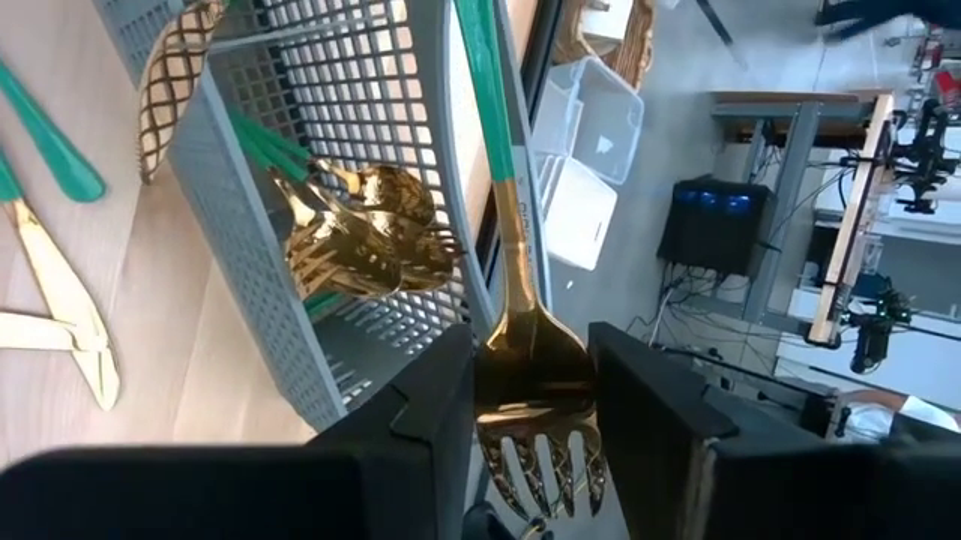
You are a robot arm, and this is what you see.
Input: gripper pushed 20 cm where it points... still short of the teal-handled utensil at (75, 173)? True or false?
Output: False.
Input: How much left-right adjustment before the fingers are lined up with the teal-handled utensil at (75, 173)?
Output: 9.0 in left.
